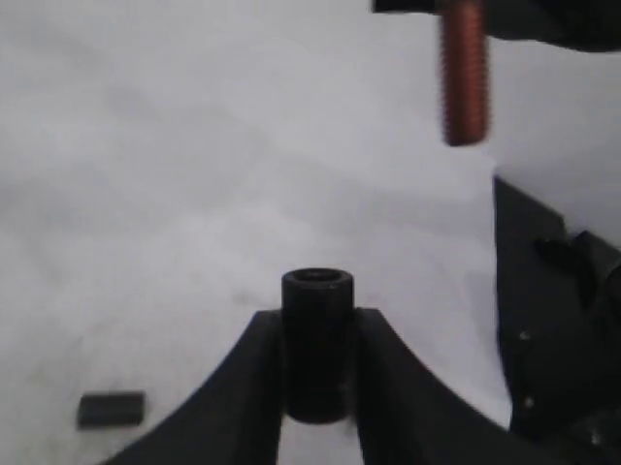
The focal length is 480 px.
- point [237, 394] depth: 7.9 centimetres
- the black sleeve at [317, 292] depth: 10.4 centimetres
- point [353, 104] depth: 64.4 centimetres
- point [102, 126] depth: 47.0 centimetres
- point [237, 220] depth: 45.7 centimetres
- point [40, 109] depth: 45.2 centimetres
